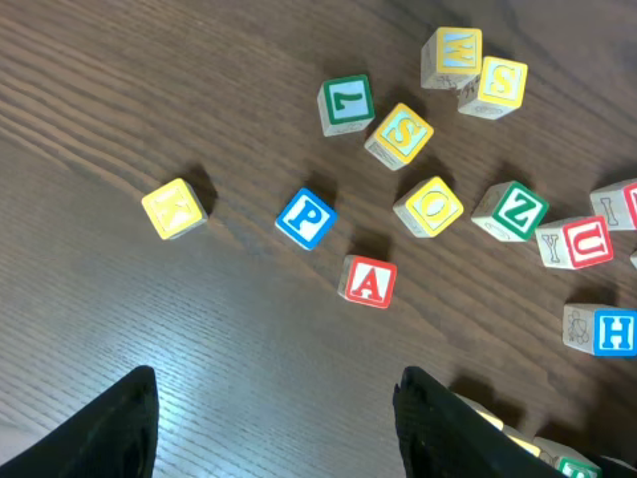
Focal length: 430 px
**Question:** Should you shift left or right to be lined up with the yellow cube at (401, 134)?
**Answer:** right

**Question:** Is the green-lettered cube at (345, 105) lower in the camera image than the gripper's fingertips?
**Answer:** no

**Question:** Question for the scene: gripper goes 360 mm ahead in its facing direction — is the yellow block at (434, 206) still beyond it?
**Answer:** no

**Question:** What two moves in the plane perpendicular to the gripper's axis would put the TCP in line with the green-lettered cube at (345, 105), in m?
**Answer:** right by 0.047 m, up by 0.027 m

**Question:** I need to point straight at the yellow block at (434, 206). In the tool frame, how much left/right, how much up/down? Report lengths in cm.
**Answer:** right by 10.4 cm, down by 3.1 cm

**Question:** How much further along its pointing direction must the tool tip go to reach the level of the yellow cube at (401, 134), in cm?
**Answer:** ~21.0 cm

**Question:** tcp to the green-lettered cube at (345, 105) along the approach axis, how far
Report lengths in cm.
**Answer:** ~21.7 cm

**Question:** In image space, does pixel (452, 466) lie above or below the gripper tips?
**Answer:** below

